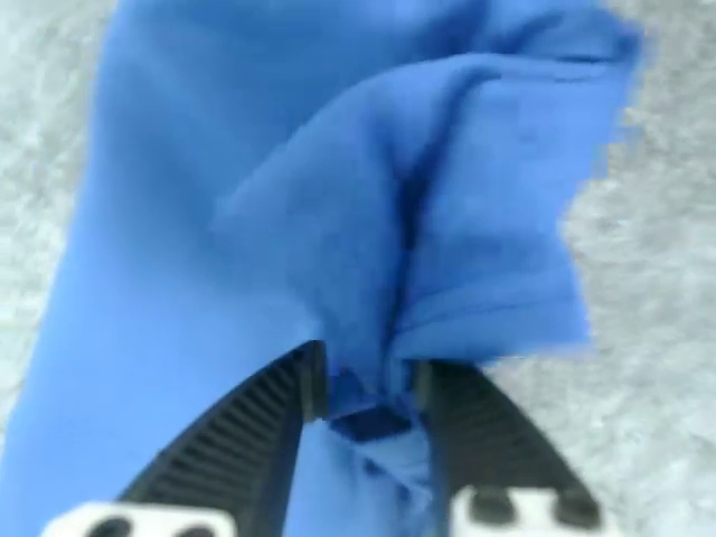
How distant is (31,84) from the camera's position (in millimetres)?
148

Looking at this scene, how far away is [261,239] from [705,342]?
13.0 centimetres

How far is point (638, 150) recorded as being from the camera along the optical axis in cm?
13.6

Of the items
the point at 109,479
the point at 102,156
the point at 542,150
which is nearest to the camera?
the point at 542,150

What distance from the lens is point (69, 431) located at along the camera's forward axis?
158 mm

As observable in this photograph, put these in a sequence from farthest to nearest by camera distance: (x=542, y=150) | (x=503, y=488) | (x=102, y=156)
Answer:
(x=102, y=156)
(x=542, y=150)
(x=503, y=488)

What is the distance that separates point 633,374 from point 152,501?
135 millimetres

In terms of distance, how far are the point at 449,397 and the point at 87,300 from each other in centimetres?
10.8

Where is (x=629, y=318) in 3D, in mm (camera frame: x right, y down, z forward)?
(79, 14, 147)

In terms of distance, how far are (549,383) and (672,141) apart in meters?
0.076

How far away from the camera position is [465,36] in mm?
114

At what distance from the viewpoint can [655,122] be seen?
5.28 inches

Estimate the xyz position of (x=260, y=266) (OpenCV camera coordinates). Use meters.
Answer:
(-0.026, -0.001, 0.137)

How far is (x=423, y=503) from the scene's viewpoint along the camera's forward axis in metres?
0.143

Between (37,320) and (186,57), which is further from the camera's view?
(37,320)

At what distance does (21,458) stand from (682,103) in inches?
8.91

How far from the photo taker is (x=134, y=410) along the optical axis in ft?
0.498

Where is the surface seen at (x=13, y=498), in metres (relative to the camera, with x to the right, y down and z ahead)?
(-0.117, 0.077, 0.170)

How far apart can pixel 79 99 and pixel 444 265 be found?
0.382 ft

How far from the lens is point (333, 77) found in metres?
0.122

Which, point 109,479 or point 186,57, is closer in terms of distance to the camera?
point 186,57

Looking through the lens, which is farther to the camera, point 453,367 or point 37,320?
point 37,320

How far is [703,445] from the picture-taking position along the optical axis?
0.154 metres
